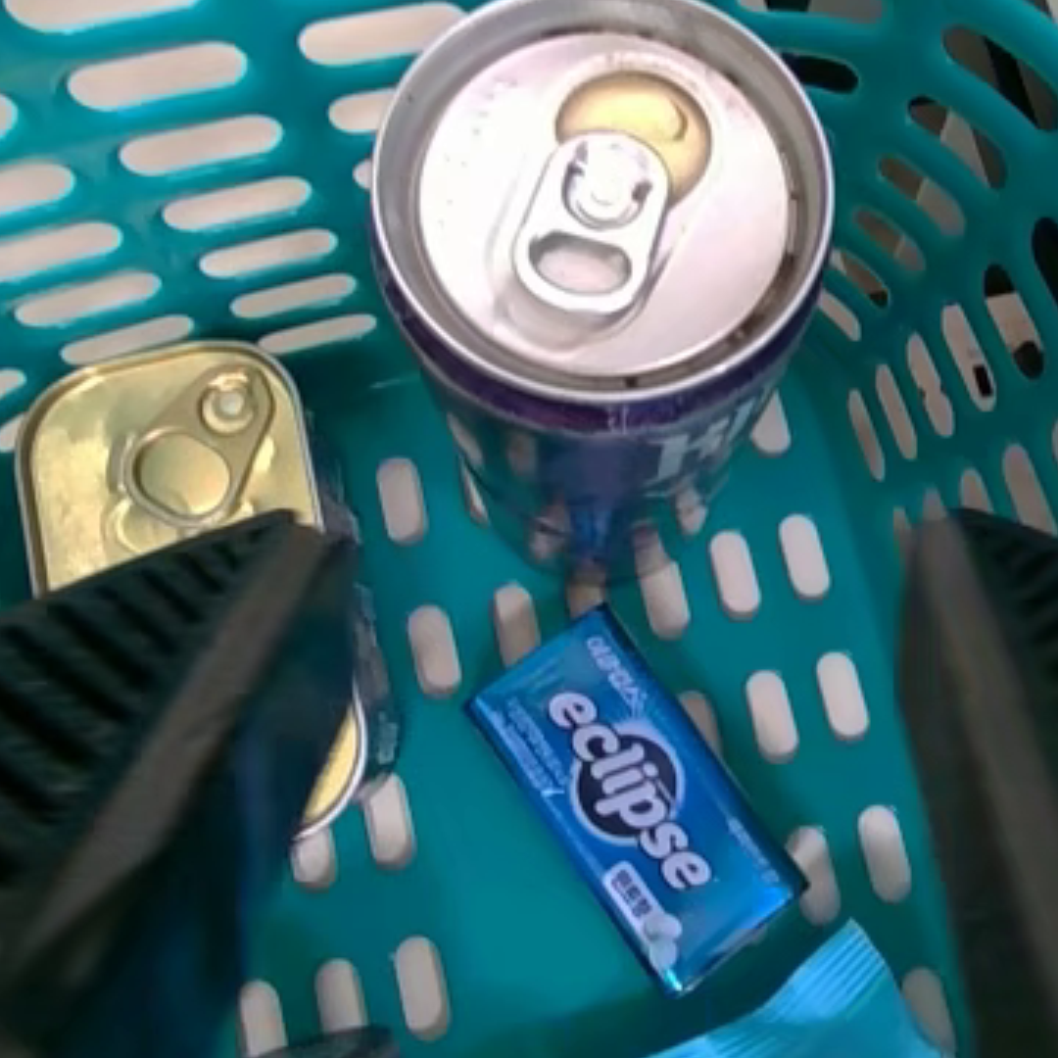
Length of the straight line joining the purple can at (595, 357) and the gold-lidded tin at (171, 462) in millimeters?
That's roughly 130 millimetres.

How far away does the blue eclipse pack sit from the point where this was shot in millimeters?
The depth is 243 millimetres.

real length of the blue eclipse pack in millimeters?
75 millimetres.

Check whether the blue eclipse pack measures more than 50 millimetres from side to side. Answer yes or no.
No.

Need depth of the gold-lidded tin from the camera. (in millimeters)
About 225 millimetres.

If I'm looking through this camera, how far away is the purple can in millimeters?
The camera is 134 millimetres from the purple can.

